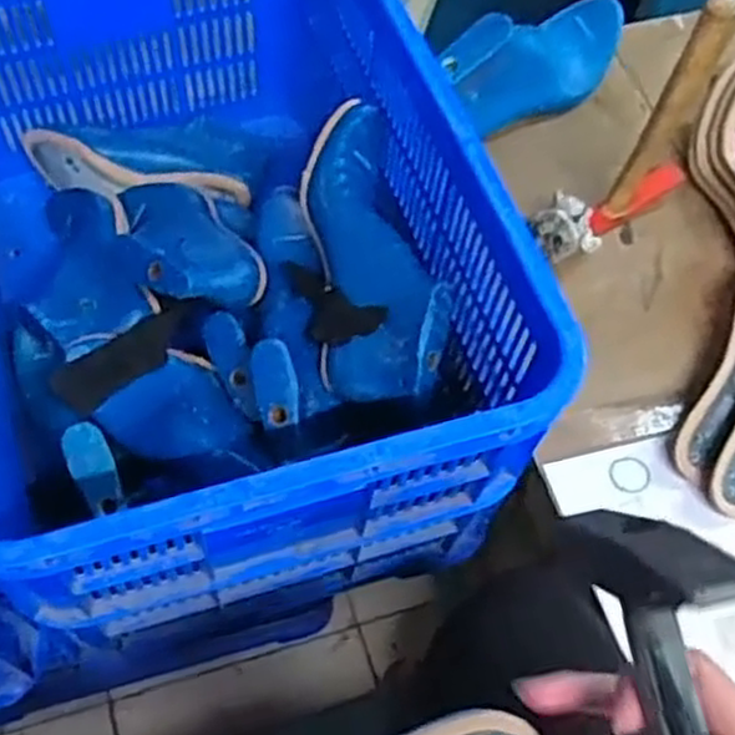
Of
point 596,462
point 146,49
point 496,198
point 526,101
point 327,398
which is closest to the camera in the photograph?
point 496,198

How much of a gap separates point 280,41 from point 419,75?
0.351m

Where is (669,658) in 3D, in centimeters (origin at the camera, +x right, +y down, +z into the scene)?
(11.8, 11.5, 34.9)

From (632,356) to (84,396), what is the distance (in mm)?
481

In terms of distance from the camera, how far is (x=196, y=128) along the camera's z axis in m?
1.018

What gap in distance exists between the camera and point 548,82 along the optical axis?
859mm

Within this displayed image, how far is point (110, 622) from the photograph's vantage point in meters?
0.664

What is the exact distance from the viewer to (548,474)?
69.3cm

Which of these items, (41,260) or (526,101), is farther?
(41,260)

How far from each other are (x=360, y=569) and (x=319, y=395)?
6.32 inches

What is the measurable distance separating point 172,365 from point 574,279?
366mm

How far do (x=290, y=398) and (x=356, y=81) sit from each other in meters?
0.327

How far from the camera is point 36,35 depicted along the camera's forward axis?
902mm

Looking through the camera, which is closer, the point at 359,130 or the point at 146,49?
the point at 359,130

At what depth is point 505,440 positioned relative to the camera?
57.1cm

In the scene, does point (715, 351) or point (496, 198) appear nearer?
point (496, 198)

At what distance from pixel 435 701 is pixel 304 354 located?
31.0cm

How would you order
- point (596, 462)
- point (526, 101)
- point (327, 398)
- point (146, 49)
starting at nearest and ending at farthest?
point (596, 462) < point (327, 398) < point (526, 101) < point (146, 49)

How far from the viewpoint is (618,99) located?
0.895 metres

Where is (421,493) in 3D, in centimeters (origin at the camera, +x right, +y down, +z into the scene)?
(3.8, 9.2, 63.3)

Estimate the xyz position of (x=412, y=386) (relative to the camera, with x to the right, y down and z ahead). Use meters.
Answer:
(0.036, 0.017, 0.726)

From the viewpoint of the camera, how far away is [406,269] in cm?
75.2

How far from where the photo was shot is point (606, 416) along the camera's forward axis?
2.407 feet
